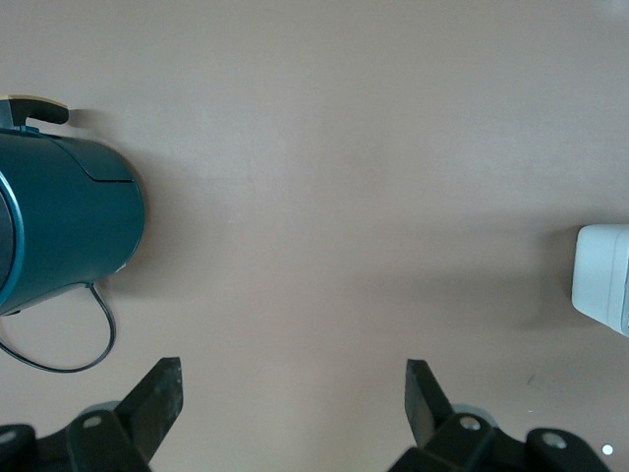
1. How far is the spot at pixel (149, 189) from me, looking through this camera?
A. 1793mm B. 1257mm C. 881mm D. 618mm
D. 618mm
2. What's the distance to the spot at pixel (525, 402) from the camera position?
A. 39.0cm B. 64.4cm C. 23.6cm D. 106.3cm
B. 64.4cm
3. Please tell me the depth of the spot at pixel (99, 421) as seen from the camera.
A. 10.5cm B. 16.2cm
A. 10.5cm
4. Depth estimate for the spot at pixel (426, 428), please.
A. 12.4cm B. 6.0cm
A. 12.4cm
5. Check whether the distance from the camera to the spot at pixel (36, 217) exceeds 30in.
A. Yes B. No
B. No
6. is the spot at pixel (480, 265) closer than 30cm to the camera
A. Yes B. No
B. No
